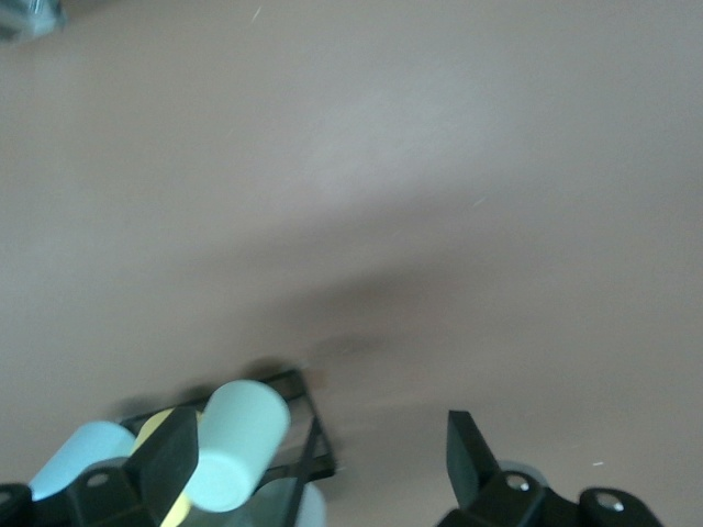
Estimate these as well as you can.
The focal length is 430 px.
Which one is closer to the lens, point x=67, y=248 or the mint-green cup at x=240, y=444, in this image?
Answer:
The mint-green cup at x=240, y=444 is nearer the lens.
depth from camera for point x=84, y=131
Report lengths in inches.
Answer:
Close to 16.6 in.
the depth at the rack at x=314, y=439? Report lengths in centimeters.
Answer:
Estimated at 43.1 cm.
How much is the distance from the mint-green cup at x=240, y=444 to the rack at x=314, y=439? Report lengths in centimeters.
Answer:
12.4 cm or so.
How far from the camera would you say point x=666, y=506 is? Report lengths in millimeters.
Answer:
475 mm, roughly.
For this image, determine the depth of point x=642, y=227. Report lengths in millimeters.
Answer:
Around 415 mm.
